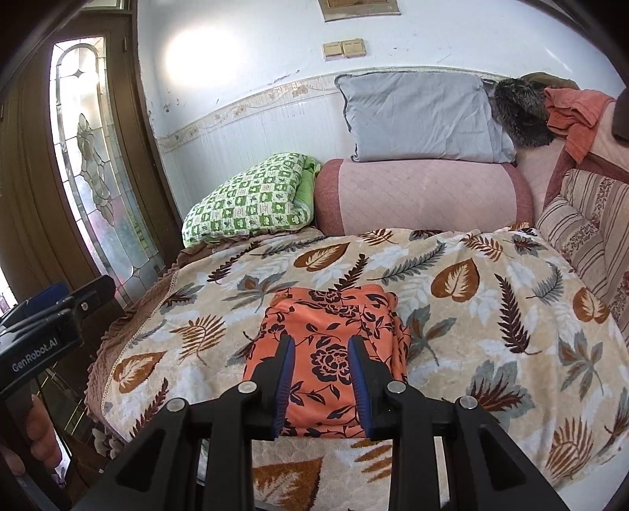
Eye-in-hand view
Which is farther from the spot the photo was taken from, the pink bolster near column 425, row 197 or the beige leaf-patterned blanket near column 491, row 315?
The pink bolster is farther.
Depth to point column 250, row 362, please. Answer in cm.
I'd estimate 33.9 cm.
How far does the camera sit from point column 462, row 124, in cm?
61.8 cm from the camera.
Which object lies further away from the lens, point column 232, row 87 or point column 317, row 381?
Farther: point column 232, row 87
Tell me the distance between the beige leaf-patterned blanket near column 491, row 315 and the pink bolster near column 425, row 197. Answer in cm.
Around 44.8 cm, point to point.
What distance is point column 354, row 442 from the camera at, in cm?
The depth is 25.3 cm.
please estimate depth for point column 452, row 377
Answer in cm.
The camera is 29.2 cm from point column 452, row 377.
Estimate, in the real 3D scene, the distance from point column 452, row 377 to point column 462, row 124. Answer in cm.
About 83.2 cm.
